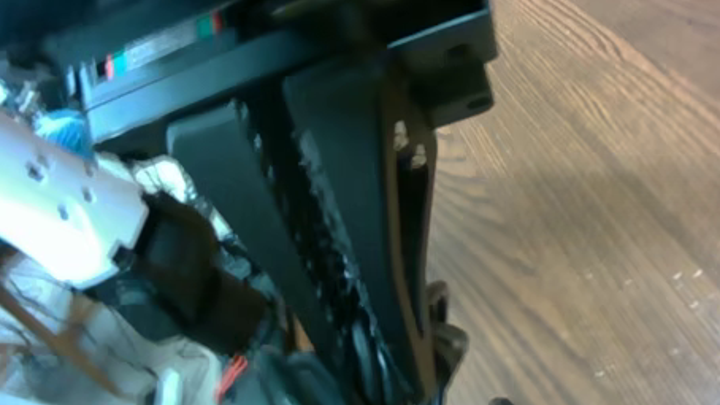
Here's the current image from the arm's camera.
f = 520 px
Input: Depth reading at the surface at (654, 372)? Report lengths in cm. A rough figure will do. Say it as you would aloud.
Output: Twenty-six centimetres.
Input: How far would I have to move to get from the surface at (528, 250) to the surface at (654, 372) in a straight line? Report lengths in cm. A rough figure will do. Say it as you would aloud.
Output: Twelve centimetres.
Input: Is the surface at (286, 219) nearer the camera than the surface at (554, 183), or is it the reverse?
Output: The surface at (286, 219).
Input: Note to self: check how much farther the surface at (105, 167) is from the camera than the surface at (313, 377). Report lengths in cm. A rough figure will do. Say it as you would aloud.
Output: Twenty-three centimetres.
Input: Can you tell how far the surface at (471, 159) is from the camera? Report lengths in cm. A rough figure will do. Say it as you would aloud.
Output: Forty-four centimetres.
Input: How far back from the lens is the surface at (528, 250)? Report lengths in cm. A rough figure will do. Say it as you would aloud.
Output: Thirty-five centimetres.
